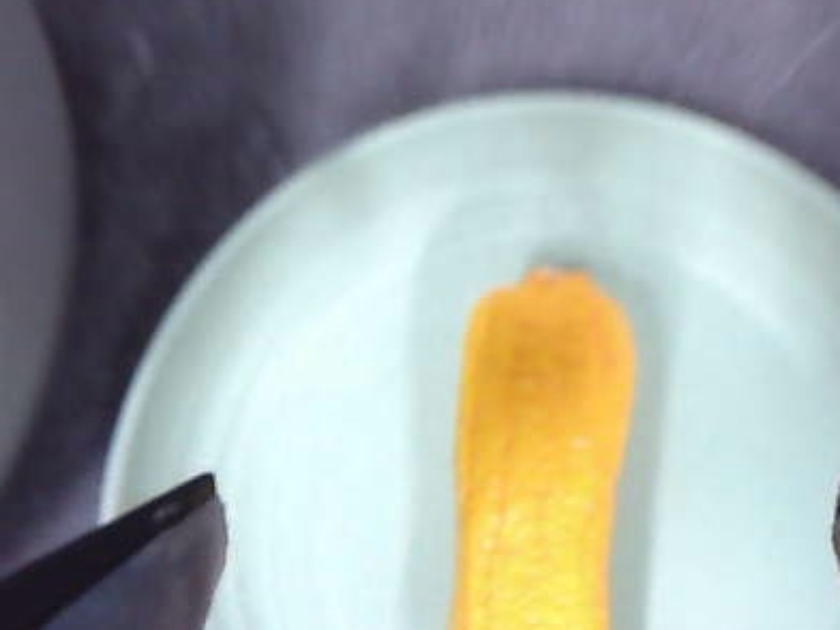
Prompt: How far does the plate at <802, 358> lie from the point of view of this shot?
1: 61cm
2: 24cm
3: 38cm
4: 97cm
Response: 2

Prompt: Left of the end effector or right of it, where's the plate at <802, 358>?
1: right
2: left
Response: 1

